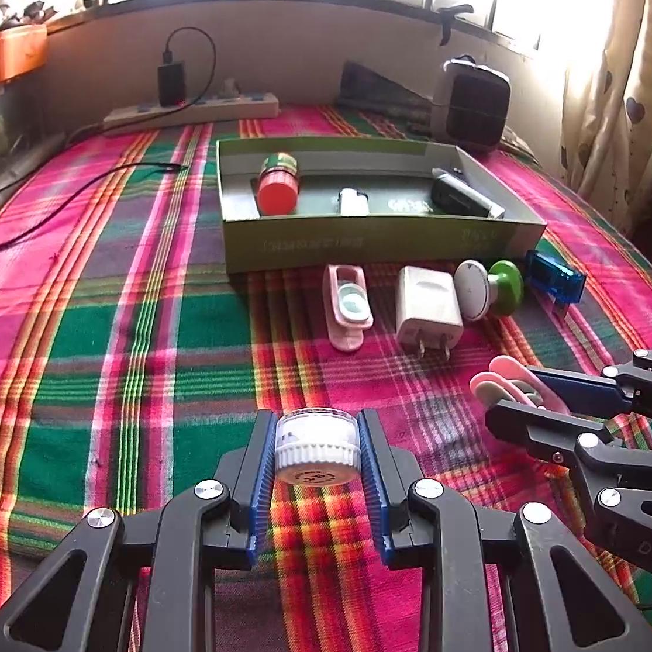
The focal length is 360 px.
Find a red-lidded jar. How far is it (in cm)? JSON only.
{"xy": [277, 187], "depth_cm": 22.8}
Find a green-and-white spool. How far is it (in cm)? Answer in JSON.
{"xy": [490, 289], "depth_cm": 18.0}
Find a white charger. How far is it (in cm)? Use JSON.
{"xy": [428, 307], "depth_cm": 17.3}
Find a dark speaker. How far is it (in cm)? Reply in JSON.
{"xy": [476, 102], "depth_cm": 38.9}
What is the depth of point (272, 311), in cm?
18.8
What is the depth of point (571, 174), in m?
0.518
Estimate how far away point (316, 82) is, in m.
0.510
